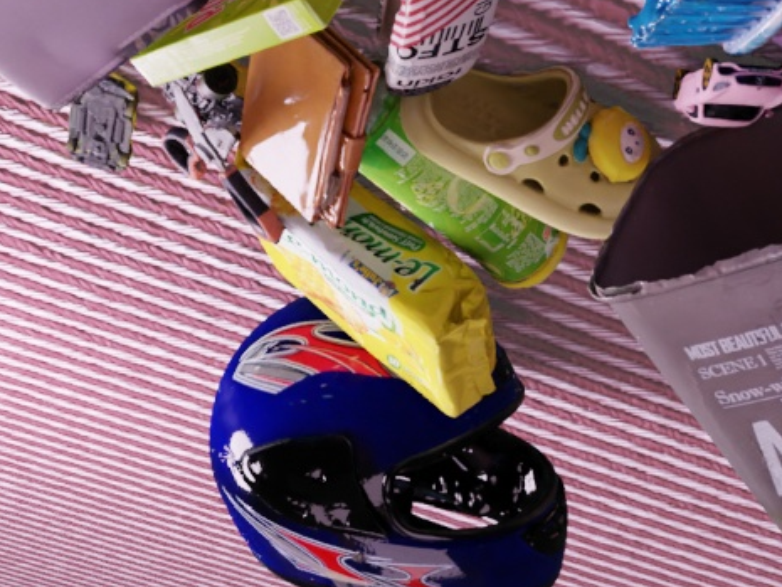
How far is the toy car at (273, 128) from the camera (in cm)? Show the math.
Edge pixels: (166, 86), (377, 85)
Real size across the view ≈ 15.0 cm
Size in pixels = √((377 - 166)² + (86 - 85)²) = 211 px
Focal length ≈ 1540 px
Depth = focal length · real size / size in pixels = 1540 · 15.0 / 211 = 109.5 cm
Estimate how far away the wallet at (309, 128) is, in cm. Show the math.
Edge pixels: (330, 27), (329, 226)
Real size across the view ≈ 12.9 cm
Size in pixels = √((330 - 329)² + (226 - 27)²) = 199 px
Depth = focal length · real size / size in pixels = 1540 · 12.9 / 199 = 99.8 cm
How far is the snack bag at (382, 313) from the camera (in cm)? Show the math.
Edge pixels: (286, 229), (481, 399)
Real size across the view ≈ 19.8 cm
Size in pixels = √((481 - 286)² + (399 - 229)²) = 259 px
Depth = focal length · real size / size in pixels = 1540 · 19.8 / 259 = 117.7 cm
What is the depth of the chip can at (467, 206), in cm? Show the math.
Edge pixels: (369, 125), (550, 275)
Real size across the view ≈ 16.7 cm
Size in pixels = √((550 - 369)² + (275 - 125)²) = 235 px
Depth = focal length · real size / size in pixels = 1540 · 16.7 / 235 = 109.4 cm
